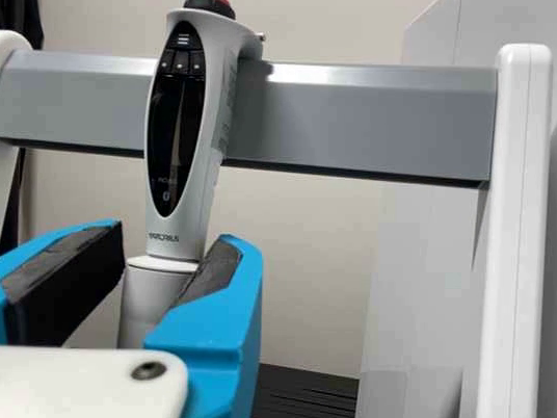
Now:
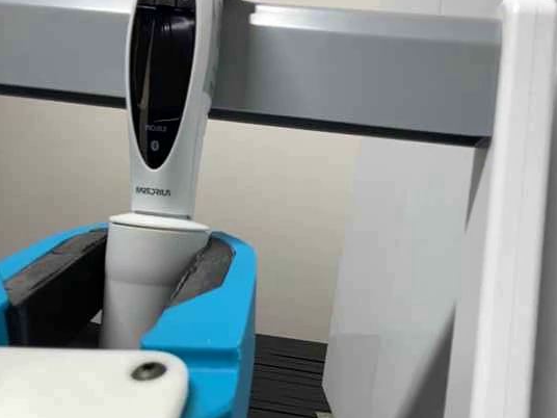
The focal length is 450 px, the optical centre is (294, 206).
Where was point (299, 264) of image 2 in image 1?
[334, 297]
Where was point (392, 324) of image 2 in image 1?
[417, 362]
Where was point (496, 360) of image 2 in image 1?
[499, 402]
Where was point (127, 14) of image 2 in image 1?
[150, 76]
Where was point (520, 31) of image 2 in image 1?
[515, 80]
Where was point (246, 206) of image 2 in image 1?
[281, 238]
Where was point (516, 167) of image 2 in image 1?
[515, 210]
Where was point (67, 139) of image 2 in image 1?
[114, 178]
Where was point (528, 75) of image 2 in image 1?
[524, 121]
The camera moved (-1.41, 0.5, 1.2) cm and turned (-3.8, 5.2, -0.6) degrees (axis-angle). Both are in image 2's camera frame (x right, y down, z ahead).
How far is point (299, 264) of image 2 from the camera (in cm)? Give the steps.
Match in image 1: (334, 297)
Lens distortion: small
Corrected for the turn = (334, 297) rotated by (3.8, -5.2, 0.6) degrees = (292, 266)
Shift in x = 292 - 299 = -7 px, too small to triangulate
Depth ≈ 87.2 cm
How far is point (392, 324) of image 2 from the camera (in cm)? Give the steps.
Match in image 1: (417, 362)
Lens distortion: small
Corrected for the turn = (417, 362) rotated by (3.8, -5.2, 0.6) degrees = (371, 328)
Shift in x = 371 - 392 = -21 px
Pixels from centre = 371 - 294 = 77 px
Depth = (focal length · move right - pixels from centre · move ahead) / shift = (450 · (-1.41) - 77 · 1.2) / (-21) = (-634.5 - 92.4) / (-21) = -726.9 / (-21) = 34.6 cm
